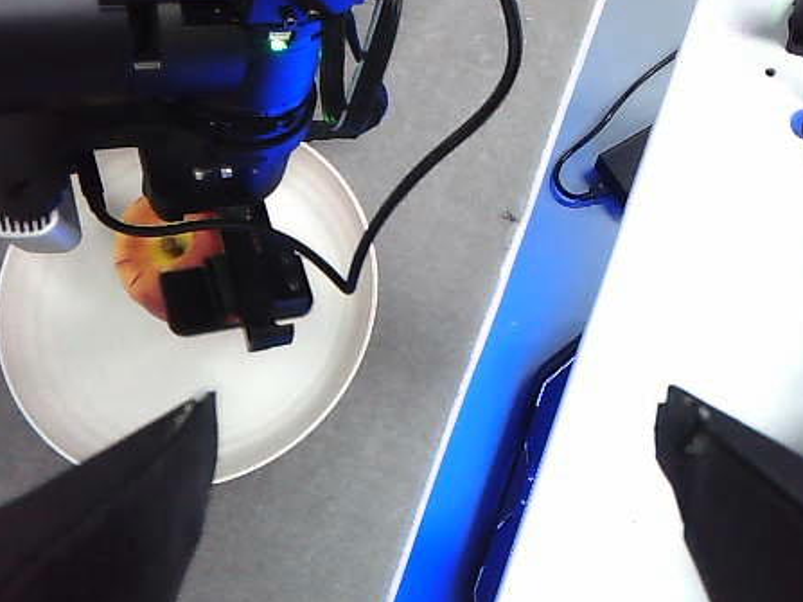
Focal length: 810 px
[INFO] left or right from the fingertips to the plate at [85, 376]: left
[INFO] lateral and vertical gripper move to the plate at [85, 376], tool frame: left by 7.3 inches / down by 5.6 inches
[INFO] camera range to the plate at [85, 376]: 17.0 inches
